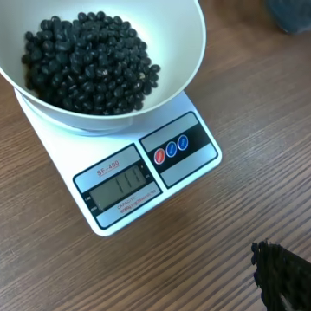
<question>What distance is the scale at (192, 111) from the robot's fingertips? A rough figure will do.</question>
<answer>About 22 cm</answer>
